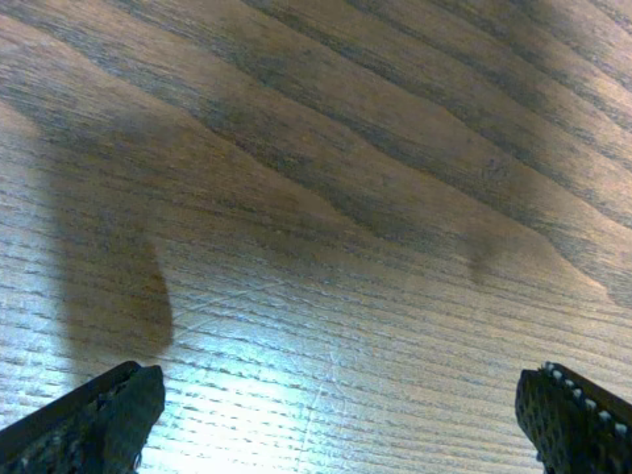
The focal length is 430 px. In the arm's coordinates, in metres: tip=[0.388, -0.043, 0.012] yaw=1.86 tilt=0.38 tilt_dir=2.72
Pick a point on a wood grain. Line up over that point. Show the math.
Wood grain: at (342, 204)
Spot straight below the gripper: (320, 349)
Error right in the picture ≈ 0.005 m
Error up in the picture ≈ 0.039 m
Picture right, in the arm's axes = (cos(yaw), sin(yaw)) = (cos(1.86), sin(1.86)) = (-0.285, 0.958)
Picture up, in the arm's axes = (-sin(yaw), cos(yaw)) = (-0.958, -0.285)
Move = error right × picture right + error up × picture up = 0.005 × (-0.285, 0.958) + 0.039 × (-0.958, -0.285) = (-0.039, -0.006) m
New position = tip + move = (0.388, -0.043) + (-0.039, -0.006) = (0.349, -0.049) m
Length of the move = √((-0.039)² + (-0.006)²) = 0.039 m
Lined up to begin with (within 0.02 m)? 0.039 ≥ 0.02, so no
